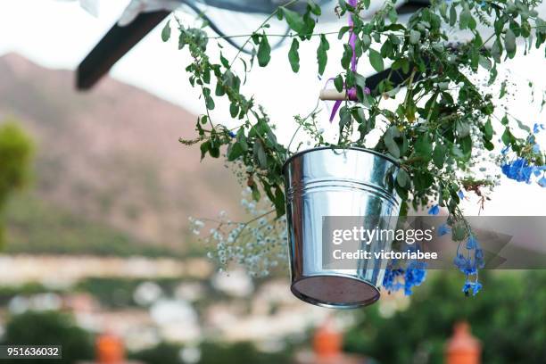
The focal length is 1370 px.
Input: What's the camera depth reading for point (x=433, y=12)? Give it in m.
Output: roughly 1.78 metres
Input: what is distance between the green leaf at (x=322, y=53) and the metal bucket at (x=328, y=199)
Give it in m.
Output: roughly 0.18 metres
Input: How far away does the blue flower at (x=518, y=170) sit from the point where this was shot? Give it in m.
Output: roughly 1.82 metres
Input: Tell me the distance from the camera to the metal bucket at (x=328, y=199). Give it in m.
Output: roughly 1.74 metres
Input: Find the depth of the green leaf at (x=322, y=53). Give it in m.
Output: roughly 1.73 metres
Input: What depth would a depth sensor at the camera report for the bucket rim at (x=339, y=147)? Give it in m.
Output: roughly 1.75 metres
